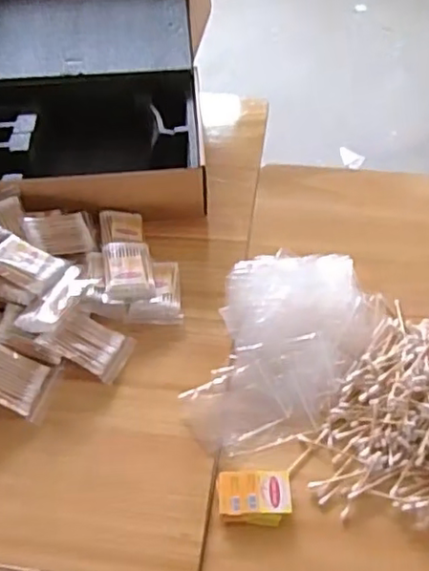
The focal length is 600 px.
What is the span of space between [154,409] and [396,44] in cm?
219.9

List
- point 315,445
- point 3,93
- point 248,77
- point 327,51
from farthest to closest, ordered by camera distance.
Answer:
point 327,51 → point 248,77 → point 3,93 → point 315,445

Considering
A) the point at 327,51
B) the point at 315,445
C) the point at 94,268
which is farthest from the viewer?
the point at 327,51

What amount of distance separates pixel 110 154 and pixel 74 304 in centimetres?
33.9

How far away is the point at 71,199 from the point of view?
77.9 cm

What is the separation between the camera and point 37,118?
0.877 meters

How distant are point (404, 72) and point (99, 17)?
1547 mm

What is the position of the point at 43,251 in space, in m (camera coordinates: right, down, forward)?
(-0.199, -0.040, 0.697)

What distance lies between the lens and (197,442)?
0.590m

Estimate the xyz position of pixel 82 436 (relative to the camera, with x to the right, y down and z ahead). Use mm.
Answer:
(-132, 151, 601)

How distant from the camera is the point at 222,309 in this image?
0.700m

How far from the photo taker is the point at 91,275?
2.313 ft

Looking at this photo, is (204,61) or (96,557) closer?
(96,557)

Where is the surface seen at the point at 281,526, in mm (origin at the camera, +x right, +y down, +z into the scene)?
(59, 213, 539)

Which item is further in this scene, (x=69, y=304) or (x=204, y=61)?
(x=204, y=61)

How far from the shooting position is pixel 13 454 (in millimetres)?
588

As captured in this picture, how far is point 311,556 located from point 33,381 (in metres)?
0.314

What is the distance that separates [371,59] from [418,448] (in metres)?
2.042

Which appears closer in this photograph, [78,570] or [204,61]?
[78,570]

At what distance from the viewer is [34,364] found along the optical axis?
0.634m

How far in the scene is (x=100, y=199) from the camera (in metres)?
0.786

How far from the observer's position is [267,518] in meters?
0.540

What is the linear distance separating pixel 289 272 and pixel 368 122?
1.425 metres
